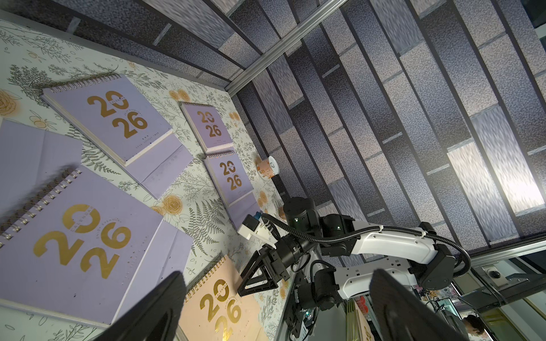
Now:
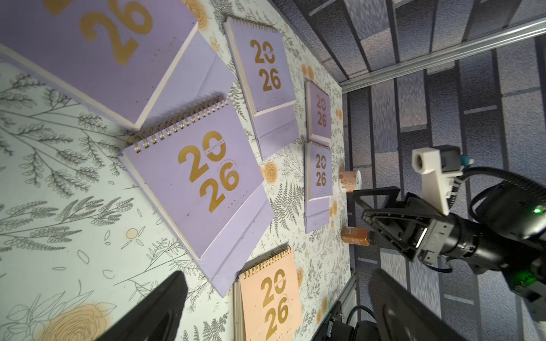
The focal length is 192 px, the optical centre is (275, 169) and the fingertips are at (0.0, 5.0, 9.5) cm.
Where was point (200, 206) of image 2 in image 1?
[89, 279]
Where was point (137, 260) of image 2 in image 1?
out of view
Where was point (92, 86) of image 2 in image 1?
out of view
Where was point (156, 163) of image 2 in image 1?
[4, 273]
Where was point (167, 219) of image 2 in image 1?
[50, 314]
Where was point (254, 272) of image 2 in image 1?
[188, 299]
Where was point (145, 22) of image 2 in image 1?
out of view
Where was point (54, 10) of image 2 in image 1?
out of view
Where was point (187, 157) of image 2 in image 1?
[48, 246]
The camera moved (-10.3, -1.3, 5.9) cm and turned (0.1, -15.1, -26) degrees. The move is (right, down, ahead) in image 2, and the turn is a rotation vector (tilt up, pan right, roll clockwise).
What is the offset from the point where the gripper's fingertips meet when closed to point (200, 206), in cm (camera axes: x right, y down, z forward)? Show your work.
Match in image 1: (89, 279)
Lens distortion: small
Corrected for the turn = (89, 279) rotated by (-0.1, 15.1, 26) degrees = (146, 193)
Shift in x = 146 - 200 = -54 px
Pixels from centre = 146 - 275 = -129 px
Depth = (focal length × move right - pixels from centre × move ahead) / shift = (192 × (-10.3) - (-129) × 5.9) / (-54) = (-1977.6 - (-761.1)) / (-54) = -1216.5 / (-54) = 22.5 cm
Right of the camera ≈ -8.8 cm
Down from the camera ≈ 4.1 cm
Offset = (right, down, depth) - fingertips = (-8.8, 4.1, 22.5) - (0.0, 5.0, 9.5) = (-8.8, -0.9, 13.0) cm
Would closing now pinch that exact spot? no
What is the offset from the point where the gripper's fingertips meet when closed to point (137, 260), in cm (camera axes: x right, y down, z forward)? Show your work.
Match in image 1: out of view, so can't triangulate
Depth ≈ 18.9 cm
Right of the camera ≈ -13.7 cm
Down from the camera ≈ 8.4 cm
Offset = (right, down, depth) - fingertips = (-13.7, 8.4, 18.9) - (0.0, 5.0, 9.5) = (-13.7, 3.4, 9.4) cm
Would closing now pinch that exact spot? no
